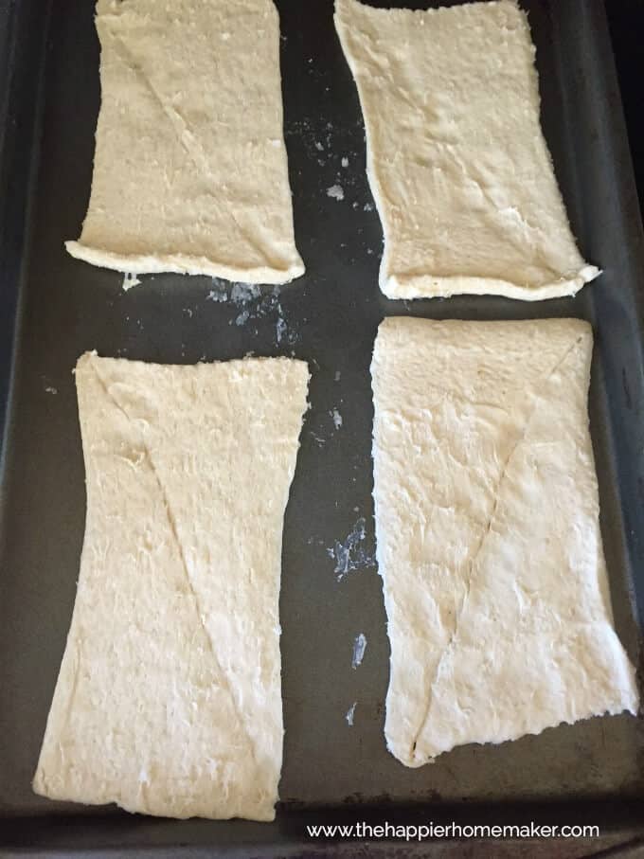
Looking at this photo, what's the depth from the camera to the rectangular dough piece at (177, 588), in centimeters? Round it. 43
